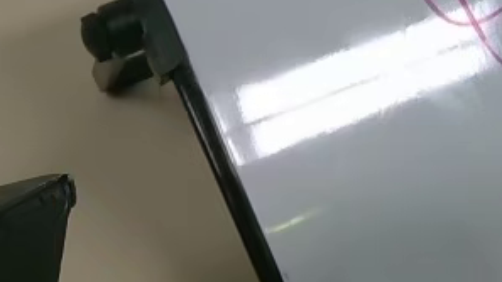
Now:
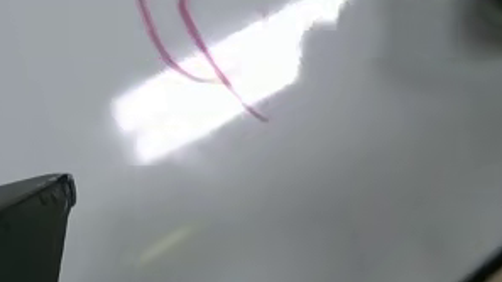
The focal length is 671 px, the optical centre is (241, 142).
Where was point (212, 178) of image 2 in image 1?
[458, 114]
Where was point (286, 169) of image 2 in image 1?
out of view
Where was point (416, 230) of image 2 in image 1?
out of view
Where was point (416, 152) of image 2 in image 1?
out of view
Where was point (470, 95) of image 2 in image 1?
out of view
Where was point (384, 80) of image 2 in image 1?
out of view
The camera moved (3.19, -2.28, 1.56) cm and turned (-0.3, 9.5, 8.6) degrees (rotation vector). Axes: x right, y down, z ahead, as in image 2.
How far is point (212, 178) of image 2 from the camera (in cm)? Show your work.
Match in image 1: (458, 114)
Lens distortion: small
Corrected for the turn = (458, 114) rotated by (0.3, -9.5, -8.6) degrees = (334, 89)
Disparity in x = 334 - 212 = 122 px
Pixels from centre = 334 - 241 = 93 px
Depth = (focal length * move right - pixels from centre * move ahead) / disparity = (671 * 3.19 - 93 * 1.56) / 122 = (2140.49 - 145.08) / 122 = 1995.41 / 122 = 16.4 cm
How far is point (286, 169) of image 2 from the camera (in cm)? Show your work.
Match in image 1: out of view, so can't triangulate
Estimated depth: about 16.7 cm
